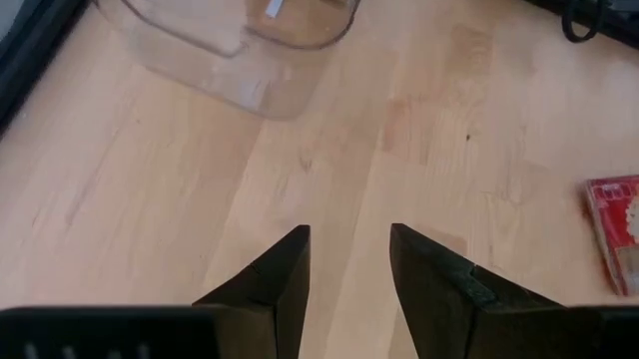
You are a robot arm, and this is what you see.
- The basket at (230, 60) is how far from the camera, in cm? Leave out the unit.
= 26.1
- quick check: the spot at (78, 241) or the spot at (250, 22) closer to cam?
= spot at (78, 241)
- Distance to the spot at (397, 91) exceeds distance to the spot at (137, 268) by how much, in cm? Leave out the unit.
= 7.5
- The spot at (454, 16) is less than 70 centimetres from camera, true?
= yes
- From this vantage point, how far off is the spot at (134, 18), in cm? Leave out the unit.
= 25.4
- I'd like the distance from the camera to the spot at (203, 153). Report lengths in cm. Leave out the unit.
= 24.0
